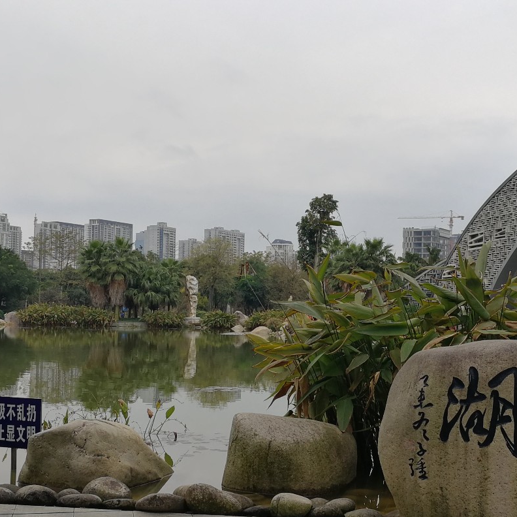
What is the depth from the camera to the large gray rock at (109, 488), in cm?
505.5
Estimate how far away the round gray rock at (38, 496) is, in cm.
473.4
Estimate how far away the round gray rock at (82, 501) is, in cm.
473.0
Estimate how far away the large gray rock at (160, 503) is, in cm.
462.1
